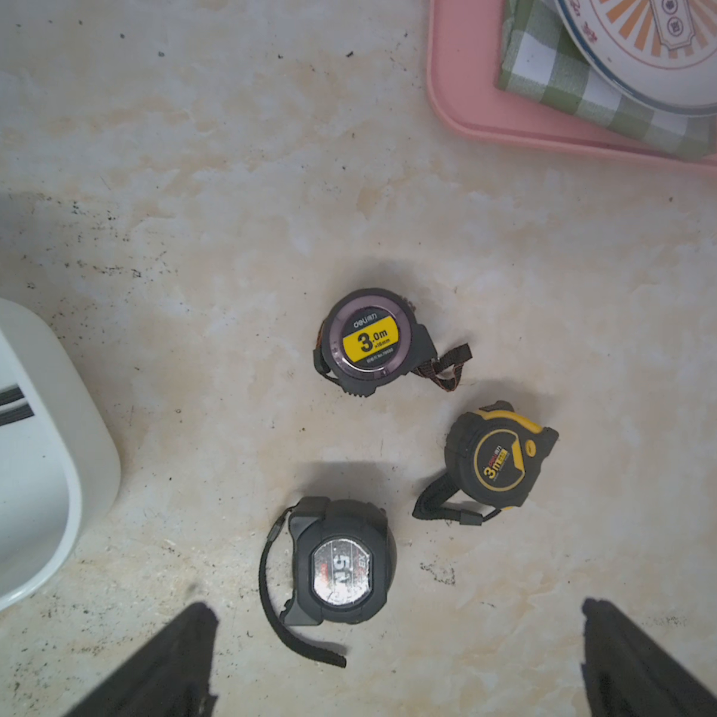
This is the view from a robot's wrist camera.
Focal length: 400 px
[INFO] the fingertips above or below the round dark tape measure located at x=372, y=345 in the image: below
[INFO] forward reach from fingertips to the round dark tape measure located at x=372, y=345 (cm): 16
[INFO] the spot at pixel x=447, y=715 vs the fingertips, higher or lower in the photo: lower
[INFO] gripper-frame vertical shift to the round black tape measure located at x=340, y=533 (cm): down: 10
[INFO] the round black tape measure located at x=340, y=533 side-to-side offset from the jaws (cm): left: 4
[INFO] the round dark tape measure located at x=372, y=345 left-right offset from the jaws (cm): left: 2
